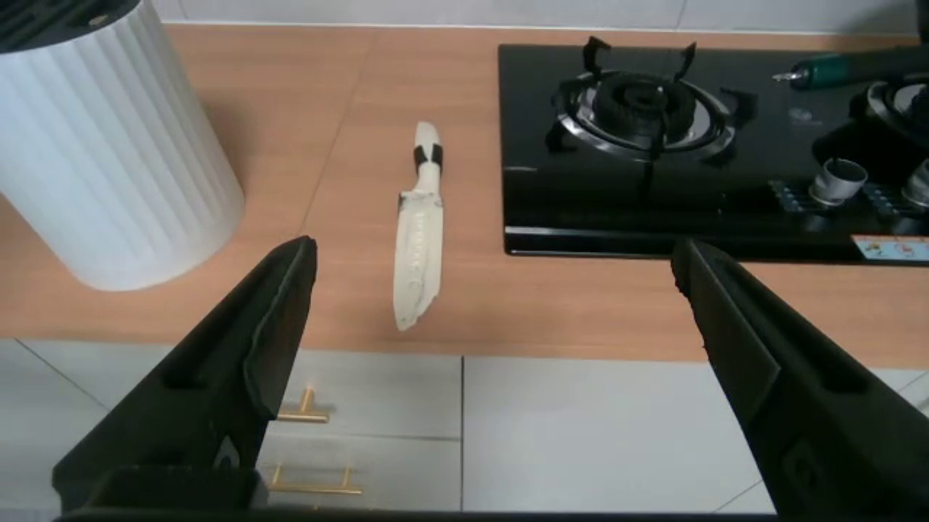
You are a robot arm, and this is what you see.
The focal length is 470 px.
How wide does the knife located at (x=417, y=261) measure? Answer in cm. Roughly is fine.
Roughly 4 centimetres

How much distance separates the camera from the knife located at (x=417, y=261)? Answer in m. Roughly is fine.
Roughly 0.40 metres

